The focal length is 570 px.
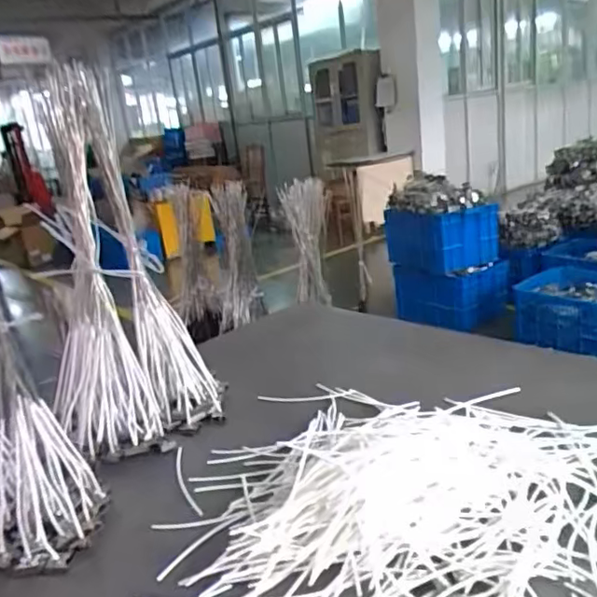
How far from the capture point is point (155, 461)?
925 millimetres

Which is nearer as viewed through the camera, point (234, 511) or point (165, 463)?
point (234, 511)

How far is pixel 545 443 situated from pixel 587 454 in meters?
0.055

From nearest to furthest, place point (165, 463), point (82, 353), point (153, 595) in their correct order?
point (153, 595)
point (165, 463)
point (82, 353)

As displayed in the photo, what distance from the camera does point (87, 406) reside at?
1.078 metres

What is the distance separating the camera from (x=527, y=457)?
764 mm

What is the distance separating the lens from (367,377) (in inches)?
51.99

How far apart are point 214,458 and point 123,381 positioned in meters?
0.231

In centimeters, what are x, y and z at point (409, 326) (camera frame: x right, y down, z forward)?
(26.5, 6.6, 136.5)

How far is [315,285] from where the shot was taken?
2.006 metres

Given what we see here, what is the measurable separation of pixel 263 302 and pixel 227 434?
144.0cm

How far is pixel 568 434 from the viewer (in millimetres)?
845

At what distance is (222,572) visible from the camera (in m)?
0.660

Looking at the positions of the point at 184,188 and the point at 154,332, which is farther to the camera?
the point at 184,188

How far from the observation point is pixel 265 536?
0.669m

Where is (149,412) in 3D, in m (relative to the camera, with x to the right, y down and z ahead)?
(-0.263, 0.202, 1.007)

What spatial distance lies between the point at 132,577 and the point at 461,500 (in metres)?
0.408

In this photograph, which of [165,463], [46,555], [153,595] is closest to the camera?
[153,595]

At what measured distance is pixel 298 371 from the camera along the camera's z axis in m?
1.464

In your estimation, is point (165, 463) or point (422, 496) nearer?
point (422, 496)

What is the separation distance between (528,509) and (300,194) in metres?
1.515

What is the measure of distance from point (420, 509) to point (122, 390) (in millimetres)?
585

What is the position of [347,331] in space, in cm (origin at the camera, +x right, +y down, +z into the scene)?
(12.7, 8.6, 148.1)
